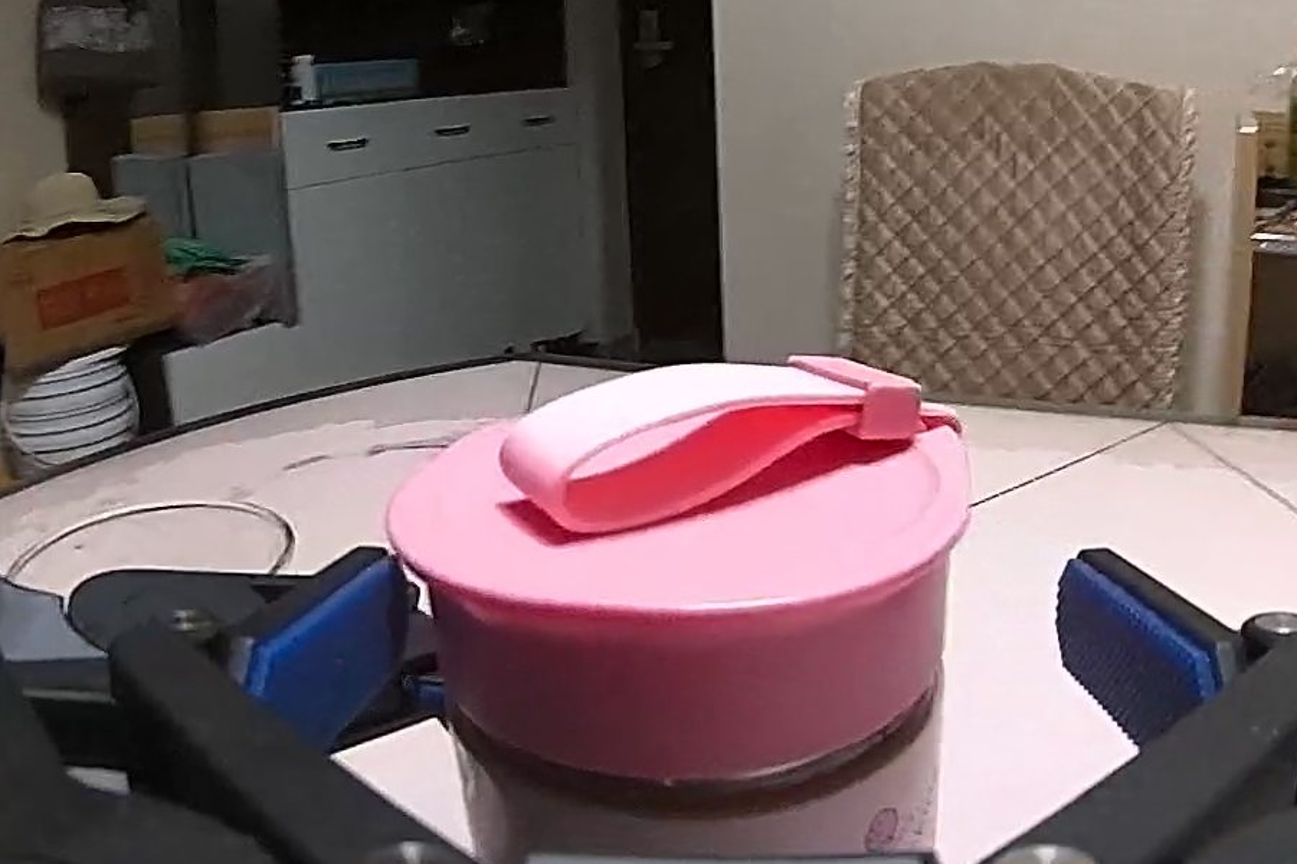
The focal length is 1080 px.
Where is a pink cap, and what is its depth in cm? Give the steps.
Position in the image: (681, 569)
Edge pixels: (429, 590), (948, 557)
Size in pixels = sqrt((948 - 429)^2 + (590 - 557)^2) = 520 px
Actual size ≈ 6.3 cm
Depth = focal length * actual size / size in pixels = 1080 * 6.3 / 520 = 13.1 cm
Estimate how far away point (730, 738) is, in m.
0.122
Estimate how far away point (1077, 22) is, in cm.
127.5
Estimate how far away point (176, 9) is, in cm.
225.0
